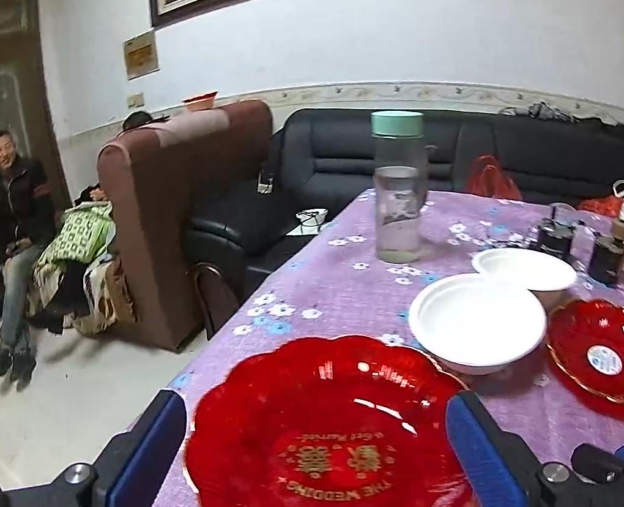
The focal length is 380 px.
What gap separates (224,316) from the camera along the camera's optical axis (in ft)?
4.995

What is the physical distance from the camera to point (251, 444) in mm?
254

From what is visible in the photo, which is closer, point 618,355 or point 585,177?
point 618,355

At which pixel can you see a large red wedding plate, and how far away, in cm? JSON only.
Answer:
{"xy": [330, 454], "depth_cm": 25.5}

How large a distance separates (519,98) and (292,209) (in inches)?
46.95

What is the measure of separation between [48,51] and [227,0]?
1883mm

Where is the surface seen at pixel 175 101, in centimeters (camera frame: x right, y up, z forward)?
(-86.0, 97.9, 213.9)

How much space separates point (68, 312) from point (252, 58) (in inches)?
63.20

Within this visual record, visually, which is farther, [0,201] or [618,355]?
[0,201]

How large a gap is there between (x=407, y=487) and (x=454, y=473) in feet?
0.119

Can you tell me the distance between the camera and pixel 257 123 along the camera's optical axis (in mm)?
1808

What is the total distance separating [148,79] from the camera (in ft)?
6.970

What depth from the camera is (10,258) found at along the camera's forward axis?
1.606 meters

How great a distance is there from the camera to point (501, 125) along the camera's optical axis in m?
1.406

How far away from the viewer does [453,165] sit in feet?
4.795

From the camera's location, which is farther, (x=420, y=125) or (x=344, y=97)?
(x=344, y=97)

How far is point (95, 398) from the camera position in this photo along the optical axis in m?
1.297

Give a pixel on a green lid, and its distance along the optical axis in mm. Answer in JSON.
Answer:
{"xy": [397, 123], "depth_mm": 444}

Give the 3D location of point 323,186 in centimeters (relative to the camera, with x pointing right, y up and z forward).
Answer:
(5.0, 29.8, 165.4)
